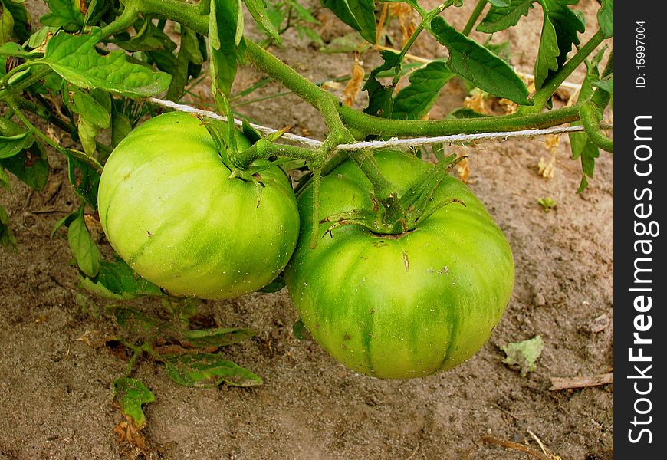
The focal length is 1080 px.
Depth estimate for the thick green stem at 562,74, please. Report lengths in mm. Approximately 476 millimetres
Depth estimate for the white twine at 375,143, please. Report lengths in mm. Approximately 437 millimetres
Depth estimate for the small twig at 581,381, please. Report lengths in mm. Approximately 600 millimetres
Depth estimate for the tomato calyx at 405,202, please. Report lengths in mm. Approximately 453 millimetres
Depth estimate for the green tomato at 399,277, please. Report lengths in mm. Approximately 430 millimetres
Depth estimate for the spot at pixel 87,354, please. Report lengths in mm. Approximately 545 millimetres
